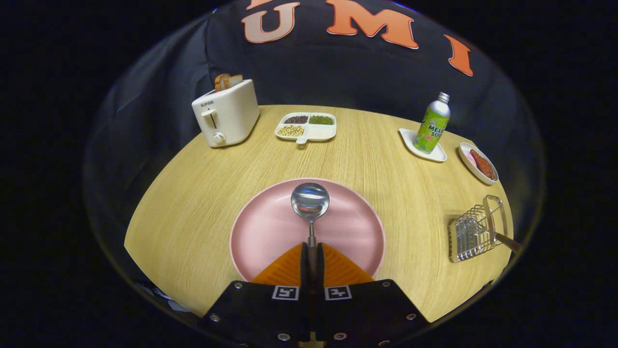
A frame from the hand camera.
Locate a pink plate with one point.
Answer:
column 260, row 232
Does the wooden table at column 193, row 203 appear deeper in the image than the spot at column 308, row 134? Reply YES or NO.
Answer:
NO
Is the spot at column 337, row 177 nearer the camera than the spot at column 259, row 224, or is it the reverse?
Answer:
the spot at column 259, row 224
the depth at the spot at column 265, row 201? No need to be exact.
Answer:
236 millimetres
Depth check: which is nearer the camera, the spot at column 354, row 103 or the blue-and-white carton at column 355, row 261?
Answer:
no blue-and-white carton in view
